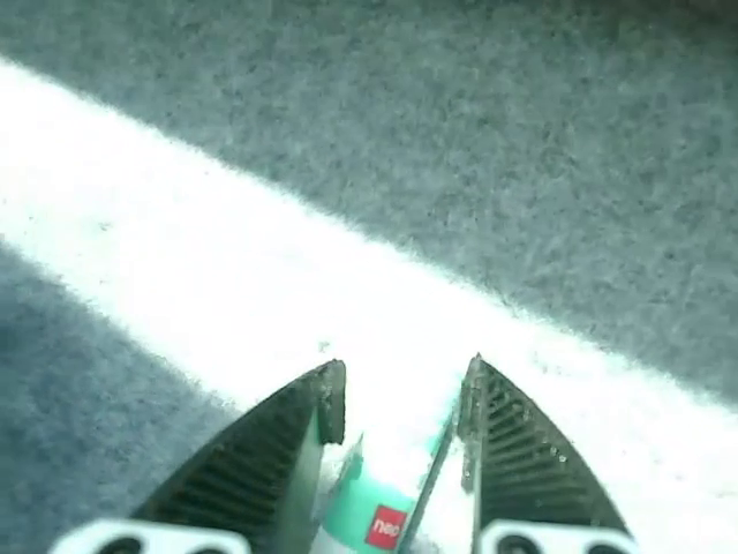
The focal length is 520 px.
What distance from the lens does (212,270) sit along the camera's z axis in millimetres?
164

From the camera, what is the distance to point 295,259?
0.528ft

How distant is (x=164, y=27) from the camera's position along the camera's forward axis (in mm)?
197

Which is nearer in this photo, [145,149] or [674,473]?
[674,473]

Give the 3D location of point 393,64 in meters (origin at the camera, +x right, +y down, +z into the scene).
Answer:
(0.004, -0.072, 0.176)

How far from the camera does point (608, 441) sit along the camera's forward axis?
0.13m

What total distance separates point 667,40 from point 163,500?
18.4 cm

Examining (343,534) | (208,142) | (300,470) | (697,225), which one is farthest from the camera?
(208,142)

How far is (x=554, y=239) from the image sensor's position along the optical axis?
15.0 centimetres

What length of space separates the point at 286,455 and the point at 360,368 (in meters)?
0.05

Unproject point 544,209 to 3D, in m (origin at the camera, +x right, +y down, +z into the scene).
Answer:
(0.048, -0.020, 0.153)

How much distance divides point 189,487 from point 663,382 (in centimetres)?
11.6

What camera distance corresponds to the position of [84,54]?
0.20 m

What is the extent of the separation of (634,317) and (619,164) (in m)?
0.05

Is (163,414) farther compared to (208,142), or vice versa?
(208,142)

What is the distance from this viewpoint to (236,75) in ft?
0.61

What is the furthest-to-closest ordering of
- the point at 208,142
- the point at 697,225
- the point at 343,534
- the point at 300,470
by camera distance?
the point at 208,142 → the point at 697,225 → the point at 343,534 → the point at 300,470

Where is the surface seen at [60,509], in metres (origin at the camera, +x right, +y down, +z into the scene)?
(-0.093, 0.067, 0.150)

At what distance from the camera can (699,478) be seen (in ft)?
0.42

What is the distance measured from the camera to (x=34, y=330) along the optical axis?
6.61 inches

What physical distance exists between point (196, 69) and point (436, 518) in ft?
0.55

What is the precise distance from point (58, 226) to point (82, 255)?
1.6 cm

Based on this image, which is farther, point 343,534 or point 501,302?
point 501,302
